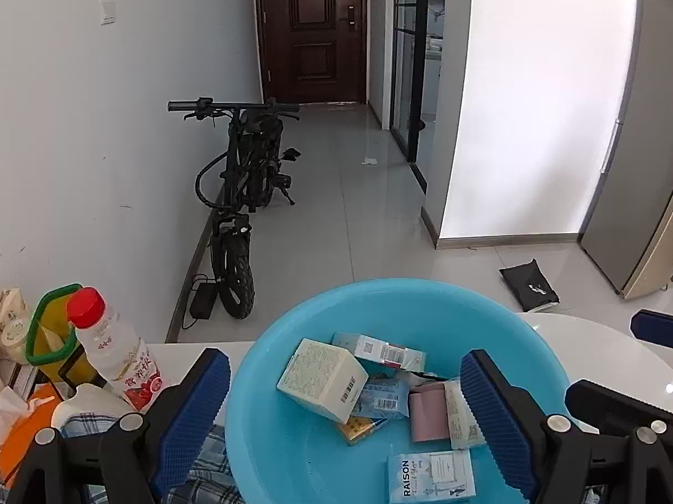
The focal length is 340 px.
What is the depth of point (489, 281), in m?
1.532
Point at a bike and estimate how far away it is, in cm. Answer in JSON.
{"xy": [235, 206], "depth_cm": 123.6}
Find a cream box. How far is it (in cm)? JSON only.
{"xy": [322, 379], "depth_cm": 29.3}
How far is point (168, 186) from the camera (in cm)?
132.5
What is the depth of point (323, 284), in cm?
155.3
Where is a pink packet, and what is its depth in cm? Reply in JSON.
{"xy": [426, 411], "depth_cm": 33.4}
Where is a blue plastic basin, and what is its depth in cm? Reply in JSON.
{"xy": [291, 490], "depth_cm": 24.2}
